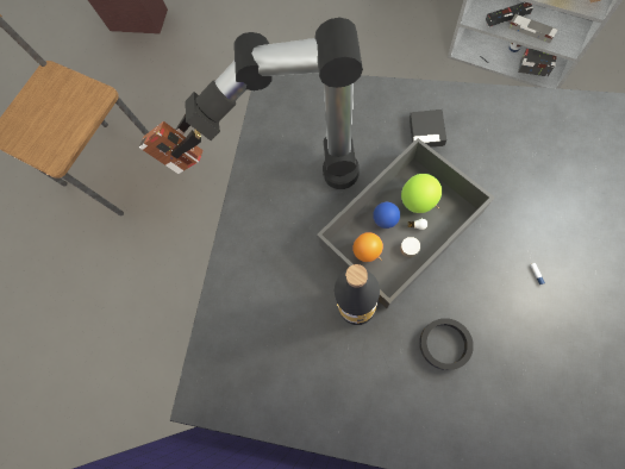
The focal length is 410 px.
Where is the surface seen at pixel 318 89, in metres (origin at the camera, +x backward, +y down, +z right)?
(-1.048, -0.358, 0.015)

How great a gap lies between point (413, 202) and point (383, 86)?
1.129ft

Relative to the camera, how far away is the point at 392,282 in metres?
0.873

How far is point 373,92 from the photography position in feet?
3.375

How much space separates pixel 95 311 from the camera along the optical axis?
6.229 ft

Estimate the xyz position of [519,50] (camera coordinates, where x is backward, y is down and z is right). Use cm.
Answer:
(-208.0, -89.1, 100.6)

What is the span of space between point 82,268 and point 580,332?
2.004 meters

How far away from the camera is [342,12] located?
7.517 ft

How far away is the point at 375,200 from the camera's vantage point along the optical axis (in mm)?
935

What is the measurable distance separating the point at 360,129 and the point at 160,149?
0.465 m

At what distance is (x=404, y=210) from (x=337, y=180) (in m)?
0.161

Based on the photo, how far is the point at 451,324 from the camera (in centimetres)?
81.3

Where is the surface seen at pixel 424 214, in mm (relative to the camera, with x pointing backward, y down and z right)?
(-913, -42, 244)

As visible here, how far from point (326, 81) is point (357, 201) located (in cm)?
30.9

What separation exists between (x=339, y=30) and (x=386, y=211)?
38.1cm

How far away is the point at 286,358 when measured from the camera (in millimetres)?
848

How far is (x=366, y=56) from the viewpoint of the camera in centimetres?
218.5

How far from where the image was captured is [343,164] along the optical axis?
0.857 metres
